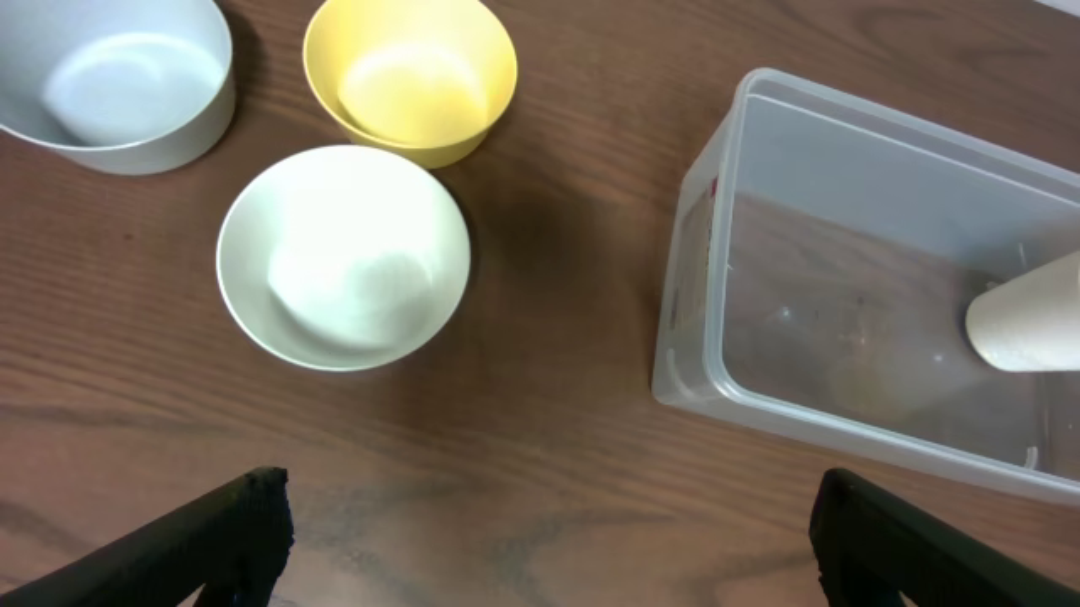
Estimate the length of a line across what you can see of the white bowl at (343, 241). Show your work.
Real size ≈ 12.1 cm
Edges: (218, 257), (469, 257)
Size in pixels = 469 - 218 = 251 px
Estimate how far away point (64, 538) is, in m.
0.25
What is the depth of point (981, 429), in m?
0.37
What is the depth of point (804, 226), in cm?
39.1
